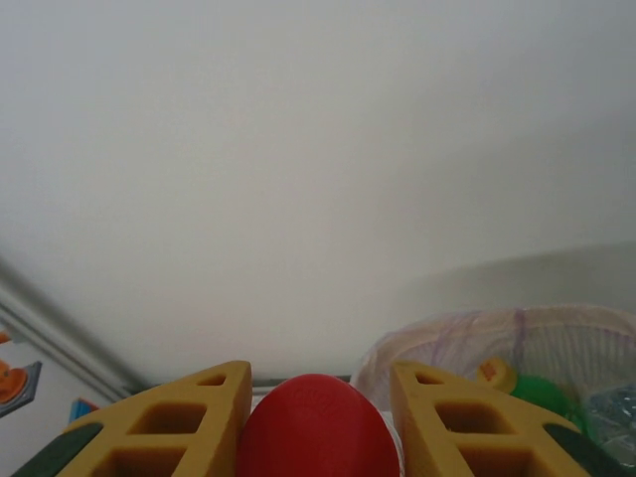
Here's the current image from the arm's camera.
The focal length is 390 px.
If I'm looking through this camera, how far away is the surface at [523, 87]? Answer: The surface at [523, 87] sits about 357 mm away.
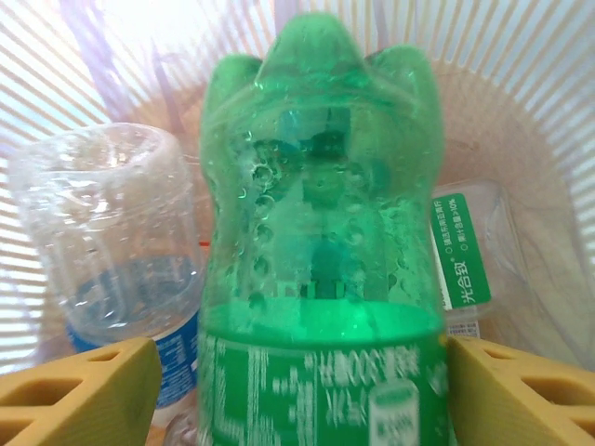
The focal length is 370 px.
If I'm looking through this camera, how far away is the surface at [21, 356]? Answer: The surface at [21, 356] sits about 144 mm away.
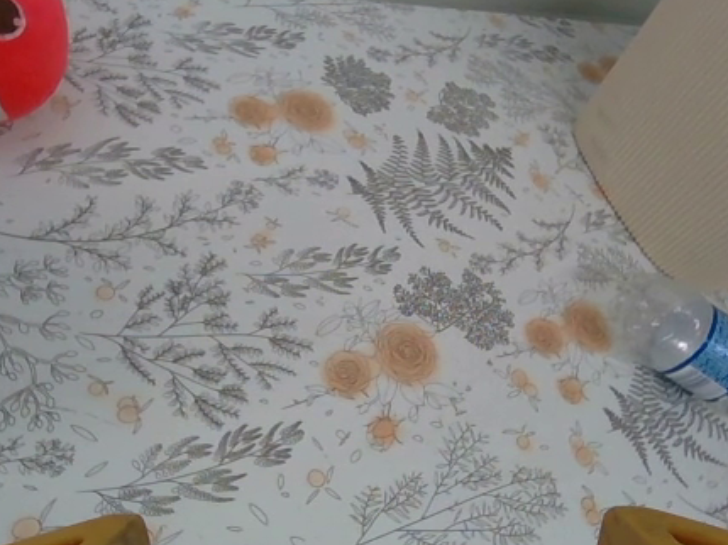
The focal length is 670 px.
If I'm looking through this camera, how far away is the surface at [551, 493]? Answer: The surface at [551, 493] sits about 385 mm away.
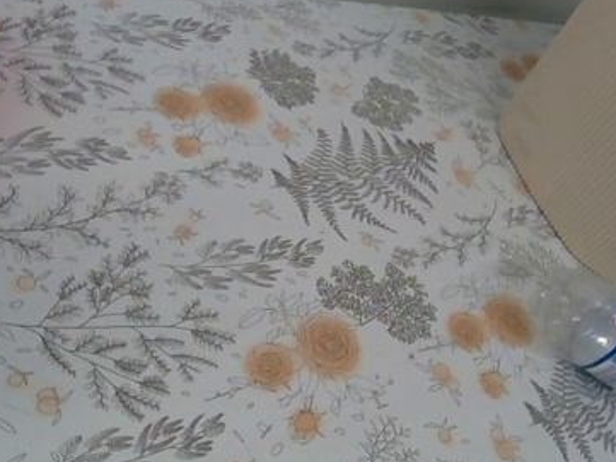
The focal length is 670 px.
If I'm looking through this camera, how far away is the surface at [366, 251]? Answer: The surface at [366, 251] sits about 458 mm away.
